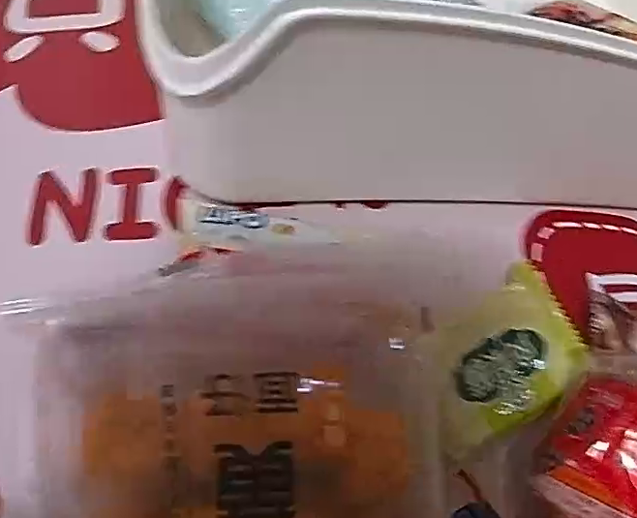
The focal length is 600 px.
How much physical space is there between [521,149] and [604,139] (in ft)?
0.111

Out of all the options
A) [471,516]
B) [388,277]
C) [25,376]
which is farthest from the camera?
[388,277]

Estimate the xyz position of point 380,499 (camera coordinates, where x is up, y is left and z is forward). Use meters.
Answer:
(-0.047, -0.014, 0.111)

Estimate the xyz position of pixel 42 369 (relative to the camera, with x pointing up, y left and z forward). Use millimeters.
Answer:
(-31, 79, 155)

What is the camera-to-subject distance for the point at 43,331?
16.1 centimetres

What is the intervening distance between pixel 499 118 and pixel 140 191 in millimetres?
120

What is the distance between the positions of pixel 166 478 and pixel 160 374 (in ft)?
0.071

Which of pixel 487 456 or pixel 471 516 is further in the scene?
pixel 487 456

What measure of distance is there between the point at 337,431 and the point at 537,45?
114 mm

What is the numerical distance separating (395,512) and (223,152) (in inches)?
4.32

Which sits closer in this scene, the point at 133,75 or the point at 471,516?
the point at 471,516

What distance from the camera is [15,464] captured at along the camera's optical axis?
138mm

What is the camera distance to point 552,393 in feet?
0.550

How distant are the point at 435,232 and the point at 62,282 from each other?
0.127 meters

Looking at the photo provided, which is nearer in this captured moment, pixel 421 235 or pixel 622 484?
pixel 622 484

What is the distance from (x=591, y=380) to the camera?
6.19 inches

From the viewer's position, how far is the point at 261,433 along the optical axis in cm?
11.1

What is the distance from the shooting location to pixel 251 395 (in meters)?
0.115

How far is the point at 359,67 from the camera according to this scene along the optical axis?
0.148m

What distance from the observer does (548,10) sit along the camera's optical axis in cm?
24.9

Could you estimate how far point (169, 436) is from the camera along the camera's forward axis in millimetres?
108

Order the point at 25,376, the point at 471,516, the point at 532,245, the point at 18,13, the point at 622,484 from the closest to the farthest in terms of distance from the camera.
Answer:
the point at 471,516 < the point at 622,484 < the point at 25,376 < the point at 532,245 < the point at 18,13

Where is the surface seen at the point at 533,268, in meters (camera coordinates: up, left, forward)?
(-0.001, -0.075, 0.197)
